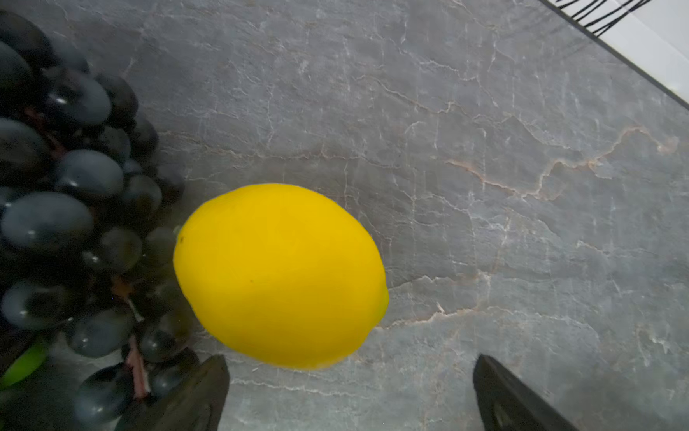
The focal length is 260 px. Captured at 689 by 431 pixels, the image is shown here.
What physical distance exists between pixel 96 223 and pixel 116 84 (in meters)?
0.056

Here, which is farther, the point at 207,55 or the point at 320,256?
the point at 207,55

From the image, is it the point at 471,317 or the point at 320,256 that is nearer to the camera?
the point at 320,256

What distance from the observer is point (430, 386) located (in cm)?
15.1

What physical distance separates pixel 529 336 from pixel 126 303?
0.738 feet

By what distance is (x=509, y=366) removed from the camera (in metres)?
0.165

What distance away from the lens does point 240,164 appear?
14.7 centimetres

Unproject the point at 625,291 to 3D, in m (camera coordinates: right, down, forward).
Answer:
(0.224, 0.056, 0.198)

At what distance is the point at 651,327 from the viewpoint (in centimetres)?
19.9

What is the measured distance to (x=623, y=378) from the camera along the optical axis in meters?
0.185

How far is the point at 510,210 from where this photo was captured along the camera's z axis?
18.4 centimetres

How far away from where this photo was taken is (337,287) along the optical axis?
9.7 centimetres

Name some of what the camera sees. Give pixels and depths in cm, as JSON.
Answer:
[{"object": "yellow lemon", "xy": [279, 275], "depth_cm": 9.0}, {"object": "black grapes", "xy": [61, 207], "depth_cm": 8.1}]

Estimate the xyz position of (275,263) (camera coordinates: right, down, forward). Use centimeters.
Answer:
(-2.4, 1.6, 9.1)

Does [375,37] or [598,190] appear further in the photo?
[598,190]

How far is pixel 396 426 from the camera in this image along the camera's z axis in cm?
14.4

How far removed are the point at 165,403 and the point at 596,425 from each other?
26.2 cm
